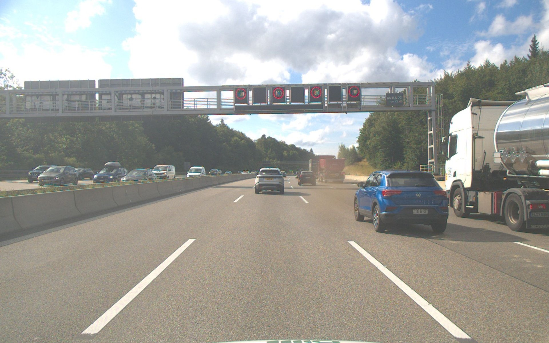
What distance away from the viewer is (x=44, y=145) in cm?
7148

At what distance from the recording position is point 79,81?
49099 millimetres

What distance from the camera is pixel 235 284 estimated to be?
6.19 m

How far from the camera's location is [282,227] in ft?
41.4

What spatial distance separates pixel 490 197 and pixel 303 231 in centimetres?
631

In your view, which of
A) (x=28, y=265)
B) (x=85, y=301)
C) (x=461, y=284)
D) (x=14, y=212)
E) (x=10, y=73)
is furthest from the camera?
(x=10, y=73)

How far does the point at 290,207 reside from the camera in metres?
19.2

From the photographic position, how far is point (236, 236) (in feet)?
35.2

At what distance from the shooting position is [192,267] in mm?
7244

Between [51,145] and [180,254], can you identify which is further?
[51,145]

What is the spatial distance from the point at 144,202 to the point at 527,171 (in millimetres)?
15287

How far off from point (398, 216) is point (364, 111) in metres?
39.3

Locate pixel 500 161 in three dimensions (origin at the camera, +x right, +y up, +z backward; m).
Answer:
(6.91, 0.22, -14.43)

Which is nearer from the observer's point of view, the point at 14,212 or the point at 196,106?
the point at 14,212

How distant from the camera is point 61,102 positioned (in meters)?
47.5

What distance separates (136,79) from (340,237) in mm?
42906

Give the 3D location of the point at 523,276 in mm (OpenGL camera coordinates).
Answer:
(3642, -1534, -6879)

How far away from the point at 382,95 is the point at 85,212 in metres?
37.7

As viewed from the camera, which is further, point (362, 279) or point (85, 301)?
point (362, 279)

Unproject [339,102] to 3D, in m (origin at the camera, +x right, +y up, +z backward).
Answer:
(6.17, 6.44, -46.83)

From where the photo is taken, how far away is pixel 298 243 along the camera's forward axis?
979 cm

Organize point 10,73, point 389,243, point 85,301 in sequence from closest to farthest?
point 85,301, point 389,243, point 10,73

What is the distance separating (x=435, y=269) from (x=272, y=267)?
2.60 meters
